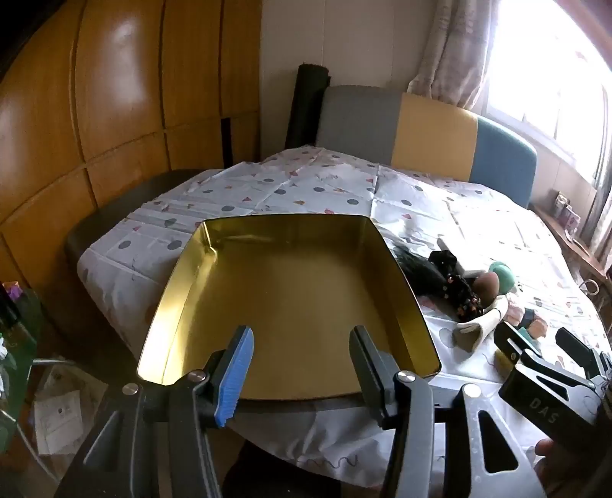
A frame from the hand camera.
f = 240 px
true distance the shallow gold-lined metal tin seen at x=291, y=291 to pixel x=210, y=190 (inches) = 16.8
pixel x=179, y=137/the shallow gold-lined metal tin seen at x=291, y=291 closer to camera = shallow gold-lined metal tin seen at x=291, y=291
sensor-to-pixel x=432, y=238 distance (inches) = 17.1
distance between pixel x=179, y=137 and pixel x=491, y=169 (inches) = 56.1
